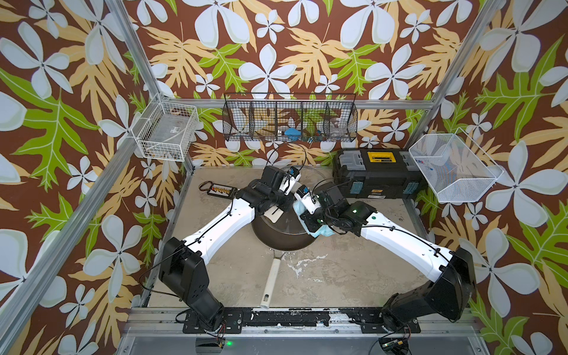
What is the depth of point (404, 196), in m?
1.072
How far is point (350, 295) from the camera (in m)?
0.817
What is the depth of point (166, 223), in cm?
104.1
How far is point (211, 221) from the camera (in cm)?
51.0
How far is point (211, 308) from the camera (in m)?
0.623
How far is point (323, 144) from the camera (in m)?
1.160
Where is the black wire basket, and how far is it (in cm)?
(277, 117), 98.8 cm
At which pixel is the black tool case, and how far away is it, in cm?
(394, 173), 97.3 cm
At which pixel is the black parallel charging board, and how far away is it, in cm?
(216, 190), 110.9 cm
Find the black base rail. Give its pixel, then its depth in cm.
(244, 319), 75.6 cm
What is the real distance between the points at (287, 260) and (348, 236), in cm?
29.0
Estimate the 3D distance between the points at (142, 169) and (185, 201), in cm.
28.5
